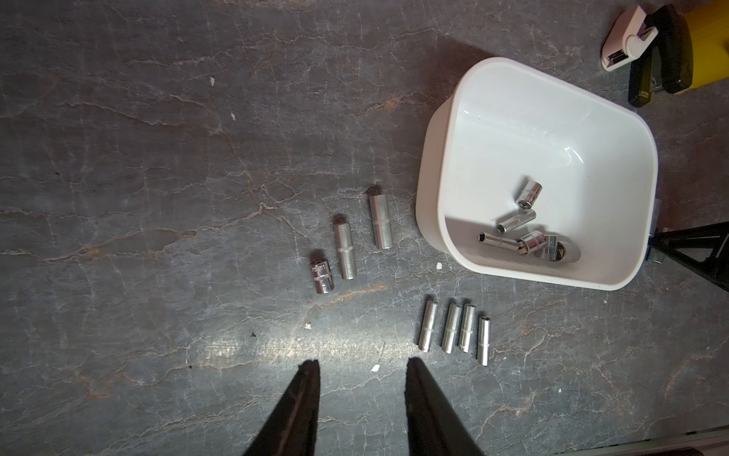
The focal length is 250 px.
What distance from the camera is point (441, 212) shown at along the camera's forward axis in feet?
0.633

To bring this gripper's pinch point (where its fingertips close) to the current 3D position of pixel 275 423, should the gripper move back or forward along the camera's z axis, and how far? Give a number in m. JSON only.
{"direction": "back", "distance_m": 0.029}

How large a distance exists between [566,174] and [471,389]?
0.263m

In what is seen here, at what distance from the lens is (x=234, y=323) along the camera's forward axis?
218 millimetres

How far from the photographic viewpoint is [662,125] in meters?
0.358

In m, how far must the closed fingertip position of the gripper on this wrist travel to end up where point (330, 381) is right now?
0.173

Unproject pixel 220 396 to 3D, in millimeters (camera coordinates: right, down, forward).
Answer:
(-120, 135, 216)

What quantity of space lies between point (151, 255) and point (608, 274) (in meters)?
0.426

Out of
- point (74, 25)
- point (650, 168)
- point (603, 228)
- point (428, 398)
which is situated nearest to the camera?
point (428, 398)

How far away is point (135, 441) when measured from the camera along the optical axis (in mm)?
201

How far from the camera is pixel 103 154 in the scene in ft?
0.622

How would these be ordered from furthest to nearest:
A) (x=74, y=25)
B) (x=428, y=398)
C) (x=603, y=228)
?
(x=603, y=228) > (x=74, y=25) > (x=428, y=398)

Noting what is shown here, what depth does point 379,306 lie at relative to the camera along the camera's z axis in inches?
9.95

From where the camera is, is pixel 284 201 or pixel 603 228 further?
pixel 603 228

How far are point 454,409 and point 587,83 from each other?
0.400 metres

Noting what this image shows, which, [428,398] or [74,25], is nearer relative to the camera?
[428,398]

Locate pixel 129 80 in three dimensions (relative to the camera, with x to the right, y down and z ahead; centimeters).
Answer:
(-17.5, -10.3, 19.3)

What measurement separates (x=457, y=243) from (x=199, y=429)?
0.927ft

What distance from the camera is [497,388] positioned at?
11.66 inches

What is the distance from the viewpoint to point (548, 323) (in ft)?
1.032

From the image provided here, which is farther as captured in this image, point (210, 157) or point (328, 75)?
point (328, 75)

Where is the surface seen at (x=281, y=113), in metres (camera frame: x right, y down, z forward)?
(-0.070, -0.092, 0.223)

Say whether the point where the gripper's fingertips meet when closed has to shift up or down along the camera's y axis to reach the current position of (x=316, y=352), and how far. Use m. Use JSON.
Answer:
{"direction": "down", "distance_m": 0.059}

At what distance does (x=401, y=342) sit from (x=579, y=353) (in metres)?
0.256

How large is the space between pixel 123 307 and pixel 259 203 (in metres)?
0.125

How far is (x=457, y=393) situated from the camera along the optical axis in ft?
0.922

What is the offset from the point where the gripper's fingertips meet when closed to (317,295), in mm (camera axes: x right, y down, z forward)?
(-41, 9, 141)
